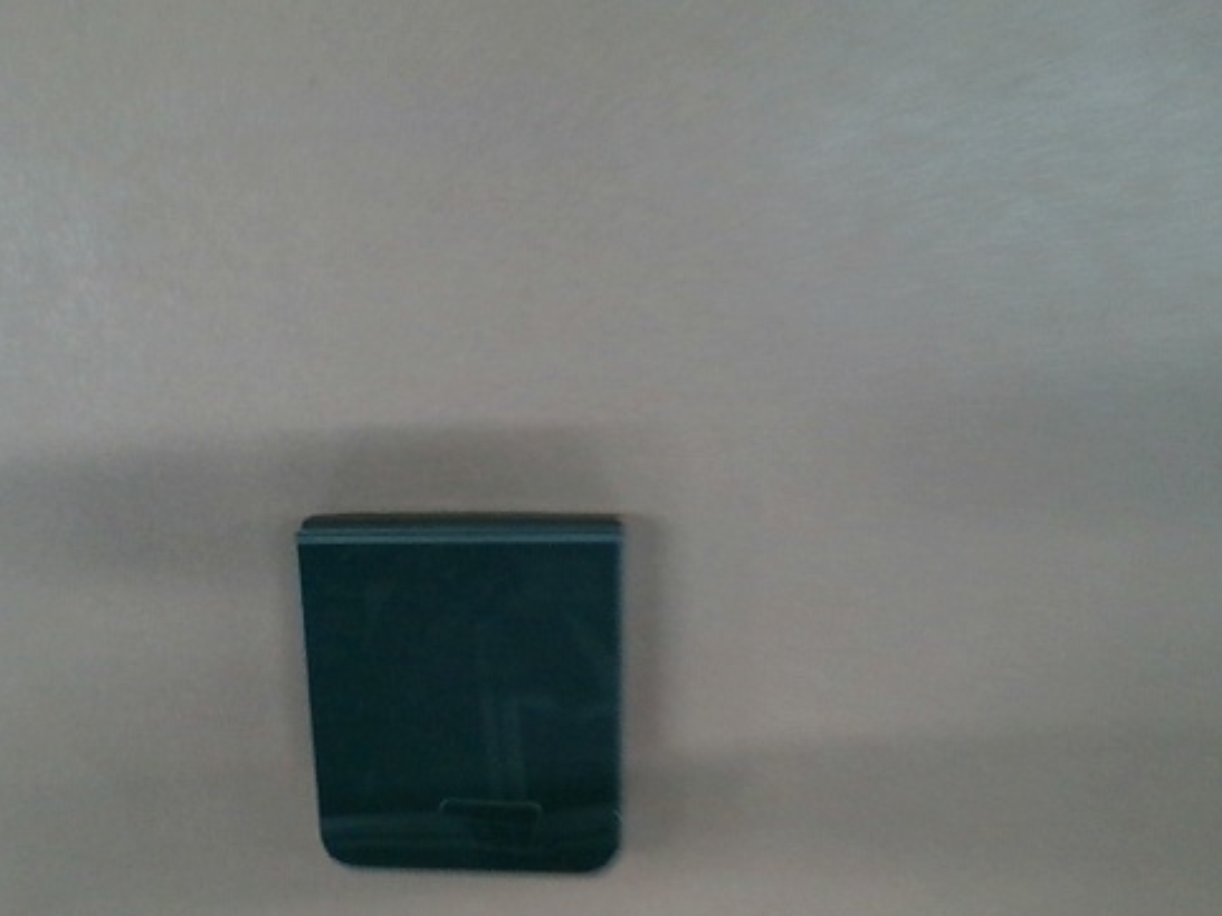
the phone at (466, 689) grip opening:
67 mm
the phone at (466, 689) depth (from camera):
209 mm
